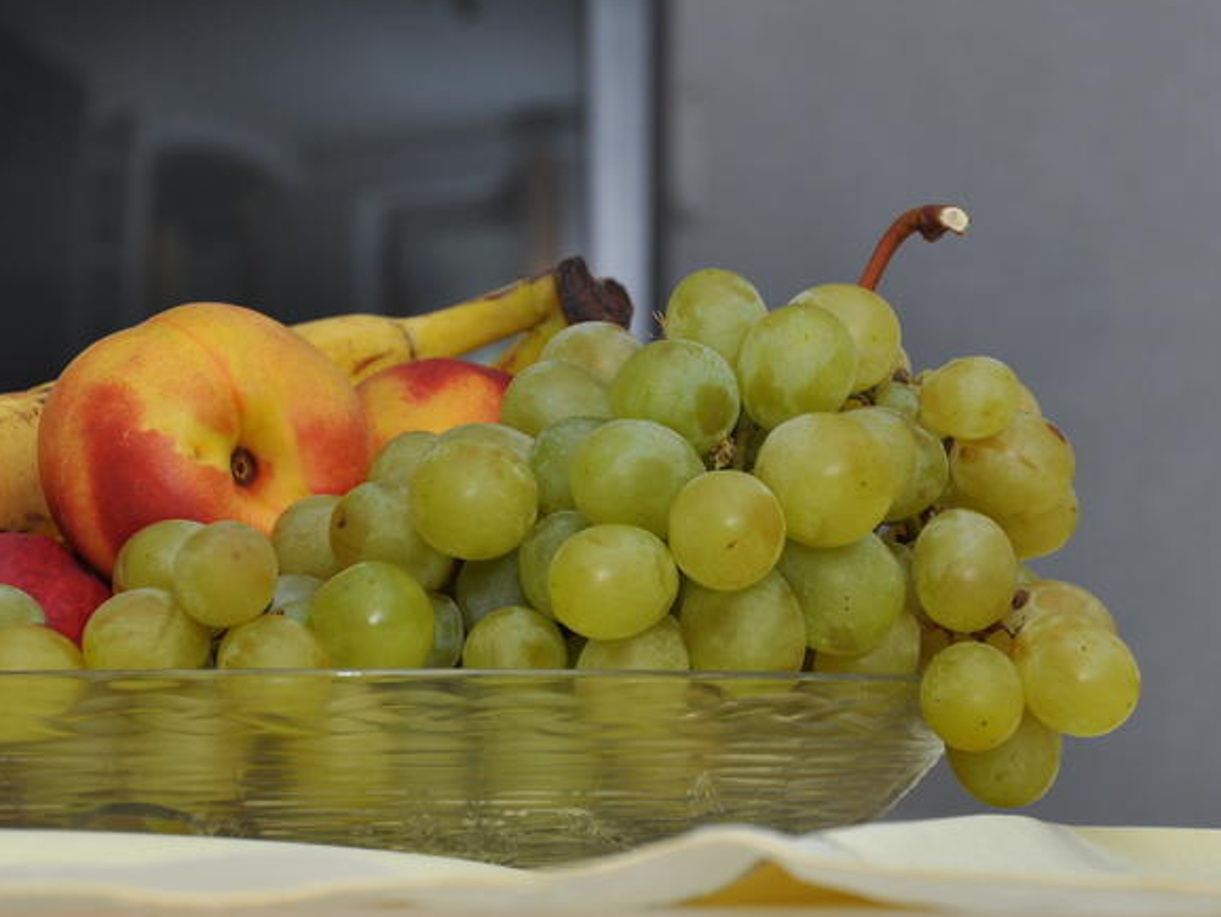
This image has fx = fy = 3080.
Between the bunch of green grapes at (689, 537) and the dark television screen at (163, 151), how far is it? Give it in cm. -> 133.5
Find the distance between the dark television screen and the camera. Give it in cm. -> 181.8
